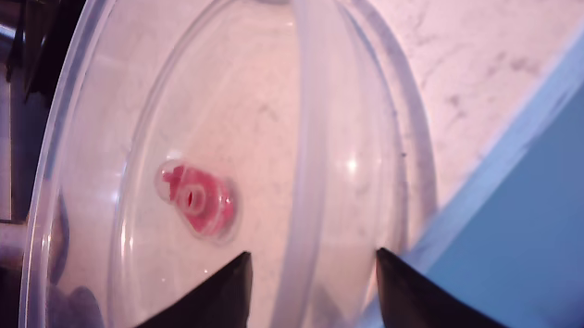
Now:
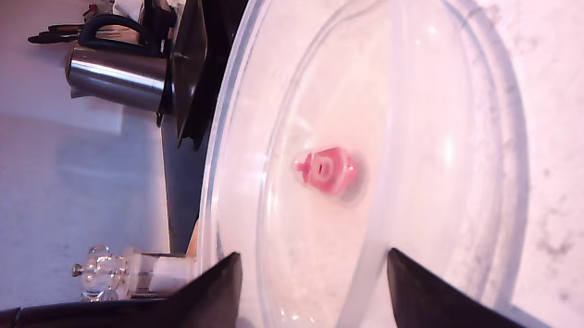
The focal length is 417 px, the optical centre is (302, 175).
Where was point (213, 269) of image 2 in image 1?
on the gripper
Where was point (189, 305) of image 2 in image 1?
on the gripper
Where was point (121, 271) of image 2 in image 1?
out of view
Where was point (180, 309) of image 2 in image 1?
on the gripper
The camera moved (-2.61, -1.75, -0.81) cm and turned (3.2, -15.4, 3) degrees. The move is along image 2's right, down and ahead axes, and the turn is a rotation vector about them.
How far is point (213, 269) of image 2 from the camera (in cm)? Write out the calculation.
Match in image 1: it moves with the camera, so can't triangulate
Estimated depth ≈ 11.7 cm
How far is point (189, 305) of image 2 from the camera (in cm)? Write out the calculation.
Match in image 1: it moves with the camera, so can't triangulate
Estimated depth ≈ 9.6 cm
